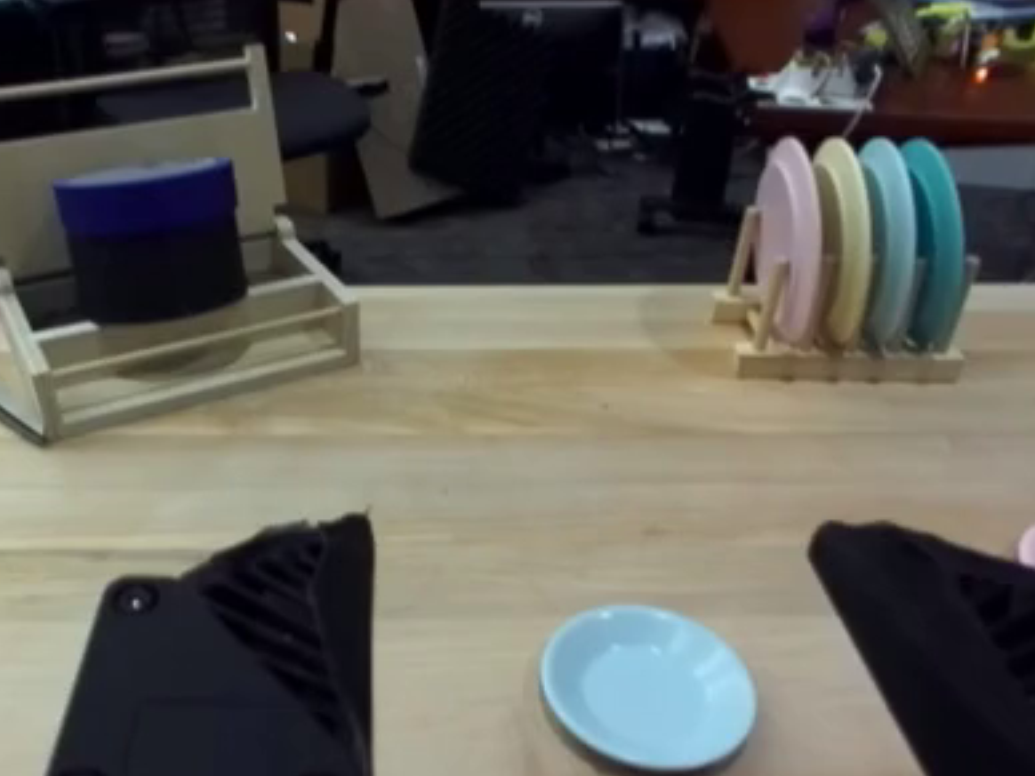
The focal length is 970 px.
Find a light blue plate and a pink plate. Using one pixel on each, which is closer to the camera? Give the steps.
Light blue plate: at (646, 689), depth ~ 37.3 cm
Pink plate: at (790, 230), depth ~ 52.4 cm
Comparison: 37.3 < 52.4
Answer: light blue plate
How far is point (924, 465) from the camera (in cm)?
49.7
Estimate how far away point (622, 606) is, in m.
0.398
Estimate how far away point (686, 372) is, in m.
0.570
